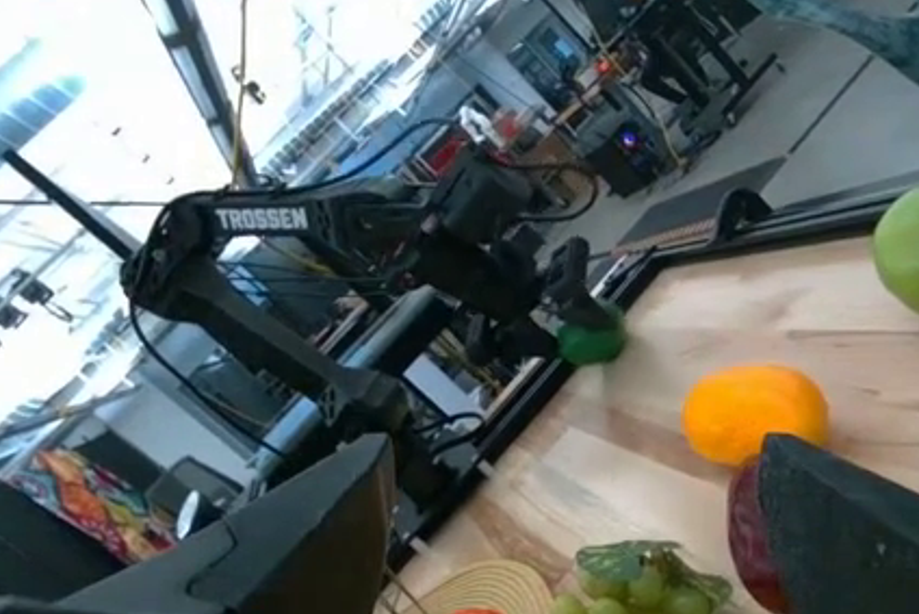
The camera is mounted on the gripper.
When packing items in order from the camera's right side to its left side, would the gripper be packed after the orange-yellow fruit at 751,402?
yes
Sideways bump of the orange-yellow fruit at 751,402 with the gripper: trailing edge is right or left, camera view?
left
